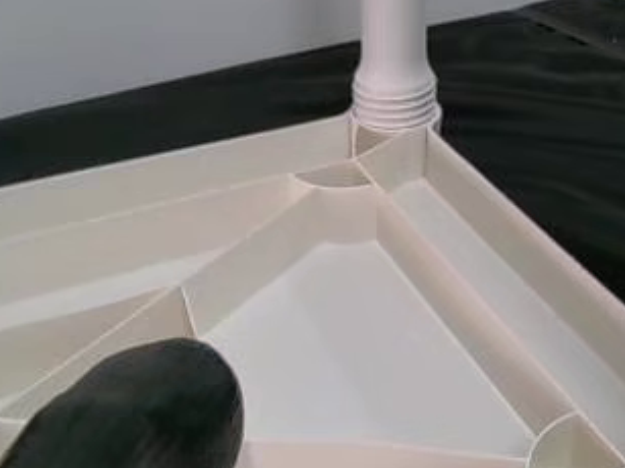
> Less than 30 cm from the camera: is that where the spot at (141, 23) is? Write 1 for yes and 0 for no.
0
> Less than 50 cm from the camera: is that where the spot at (328, 190) is? Write 1 for yes and 0 for no.
1
> Less than 30 cm from the camera: is that where the spot at (178, 112) is? Write 1 for yes and 0 for no.
0
> Less than 30 cm from the camera: is that where the spot at (167, 57) is? Write 1 for yes and 0 for no.
0
> Less than 30 cm from the camera: is that where the spot at (493, 37) is? Write 1 for yes and 0 for no.
0
